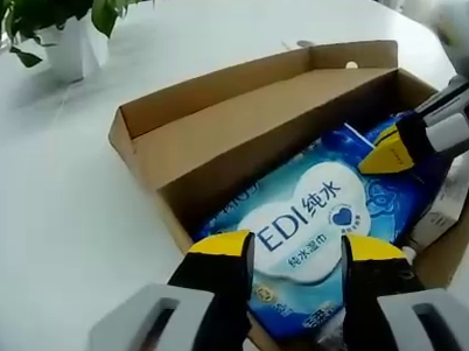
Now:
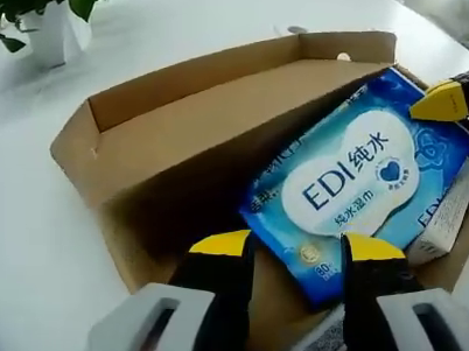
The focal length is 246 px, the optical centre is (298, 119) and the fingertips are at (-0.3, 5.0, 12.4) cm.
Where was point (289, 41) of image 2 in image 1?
[300, 54]
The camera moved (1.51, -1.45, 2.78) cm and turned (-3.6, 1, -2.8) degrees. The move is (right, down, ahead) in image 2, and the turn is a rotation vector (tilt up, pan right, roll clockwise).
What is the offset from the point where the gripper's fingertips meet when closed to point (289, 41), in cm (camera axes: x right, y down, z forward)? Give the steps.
Same point in image 1: (300, 54)
Lens distortion: too large to triangulate
Depth by eye ≈ 33.7 cm
Right of the camera ≈ -1.2 cm
Down from the camera ≈ -11.1 cm
From the fingertips = (right, down, depth) − fingertips = (-1.2, -11.1, 33.7) − (-0.3, 5.0, 12.4) = (-0.9, -16.1, 21.3) cm
Would the fingertips close on that exact spot? no
